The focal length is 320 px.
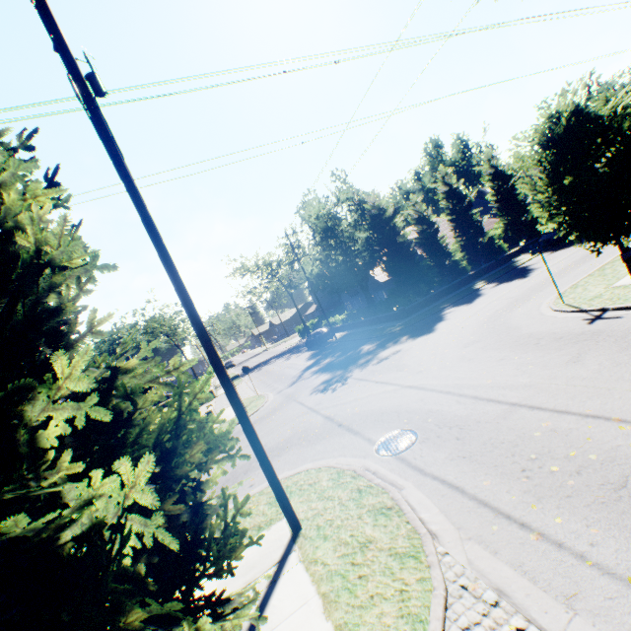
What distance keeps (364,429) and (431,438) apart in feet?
7.99

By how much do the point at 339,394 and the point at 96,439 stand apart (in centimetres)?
1135

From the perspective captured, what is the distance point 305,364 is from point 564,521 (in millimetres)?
22898

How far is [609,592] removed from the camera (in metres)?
3.20

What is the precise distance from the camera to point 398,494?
589 cm

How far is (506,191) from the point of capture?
1250 inches

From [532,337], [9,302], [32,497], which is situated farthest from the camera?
[532,337]

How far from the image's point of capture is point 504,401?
743 cm

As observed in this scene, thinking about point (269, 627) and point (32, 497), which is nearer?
point (32, 497)

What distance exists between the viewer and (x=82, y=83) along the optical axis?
5.98 metres

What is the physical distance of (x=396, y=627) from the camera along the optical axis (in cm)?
371

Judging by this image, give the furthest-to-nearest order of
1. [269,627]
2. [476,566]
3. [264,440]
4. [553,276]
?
[553,276] > [264,440] > [269,627] > [476,566]

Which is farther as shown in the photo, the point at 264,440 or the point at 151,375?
the point at 264,440

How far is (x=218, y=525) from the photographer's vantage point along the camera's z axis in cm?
340

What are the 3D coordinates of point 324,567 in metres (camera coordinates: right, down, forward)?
(0.15, 4.03, 5.05)

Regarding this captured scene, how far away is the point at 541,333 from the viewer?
33.4 ft

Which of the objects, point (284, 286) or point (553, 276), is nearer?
point (553, 276)

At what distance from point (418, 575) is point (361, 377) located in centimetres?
1084

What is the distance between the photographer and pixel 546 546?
3896 mm

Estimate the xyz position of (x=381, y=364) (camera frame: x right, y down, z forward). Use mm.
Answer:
(3242, 2413, 15602)

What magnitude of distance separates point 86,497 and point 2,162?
11.6ft

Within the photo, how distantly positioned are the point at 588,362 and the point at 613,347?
797mm

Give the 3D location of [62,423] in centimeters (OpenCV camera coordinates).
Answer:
(-227, 97, 283)
